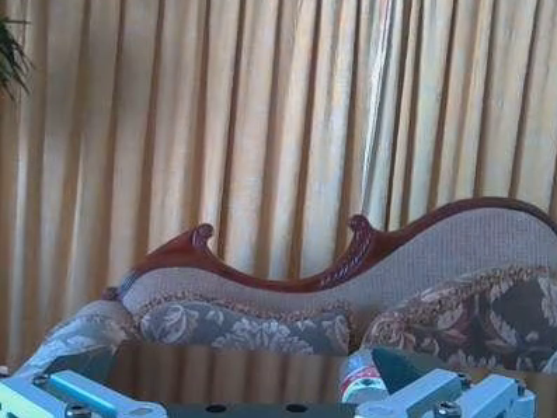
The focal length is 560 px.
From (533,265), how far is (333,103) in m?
1.10

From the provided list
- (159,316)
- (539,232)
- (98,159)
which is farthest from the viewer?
(98,159)

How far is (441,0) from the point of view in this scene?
2625 mm

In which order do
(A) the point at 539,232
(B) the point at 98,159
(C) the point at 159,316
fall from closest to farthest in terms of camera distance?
1. (C) the point at 159,316
2. (A) the point at 539,232
3. (B) the point at 98,159

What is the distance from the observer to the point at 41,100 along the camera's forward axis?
2397mm

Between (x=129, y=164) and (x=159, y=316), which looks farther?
(x=129, y=164)

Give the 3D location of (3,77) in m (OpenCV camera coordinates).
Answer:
(-1.067, -0.512, 2.051)

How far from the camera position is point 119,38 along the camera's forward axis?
243.1 centimetres

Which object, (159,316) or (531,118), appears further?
(531,118)

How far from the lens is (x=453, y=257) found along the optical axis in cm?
202.6

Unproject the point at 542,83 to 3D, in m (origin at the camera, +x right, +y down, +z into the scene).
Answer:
(1.202, -0.575, 2.701)

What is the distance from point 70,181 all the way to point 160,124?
1.605ft

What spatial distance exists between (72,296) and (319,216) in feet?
3.95

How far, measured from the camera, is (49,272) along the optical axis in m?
2.45

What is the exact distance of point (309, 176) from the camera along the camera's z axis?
2.56 meters

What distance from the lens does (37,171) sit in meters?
2.41

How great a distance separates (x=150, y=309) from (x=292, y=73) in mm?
1315

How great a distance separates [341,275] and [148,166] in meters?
1.03

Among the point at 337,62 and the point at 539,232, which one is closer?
the point at 539,232

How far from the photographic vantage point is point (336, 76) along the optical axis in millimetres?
2543

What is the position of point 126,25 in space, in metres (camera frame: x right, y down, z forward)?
(-0.679, -0.819, 2.432)

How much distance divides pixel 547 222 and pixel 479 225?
0.27 m

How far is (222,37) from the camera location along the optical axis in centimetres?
248.5
